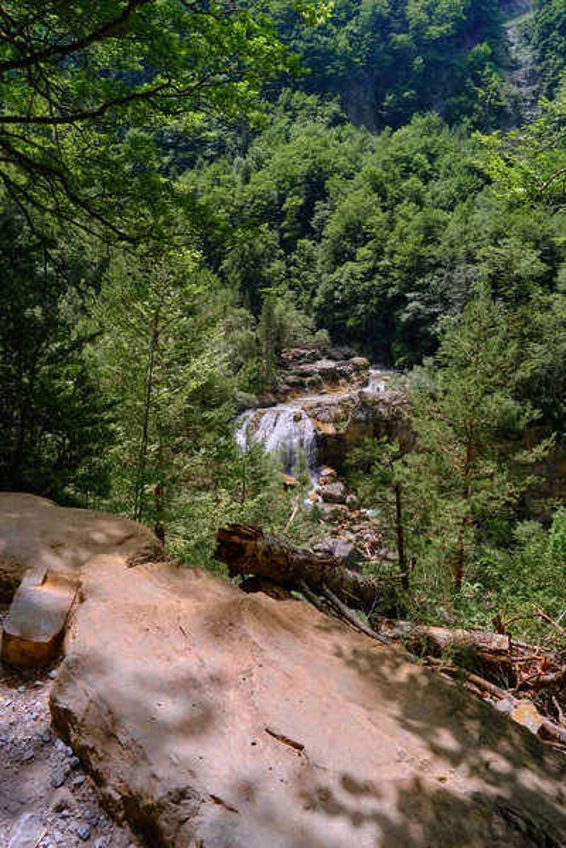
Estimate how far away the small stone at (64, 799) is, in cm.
154.9
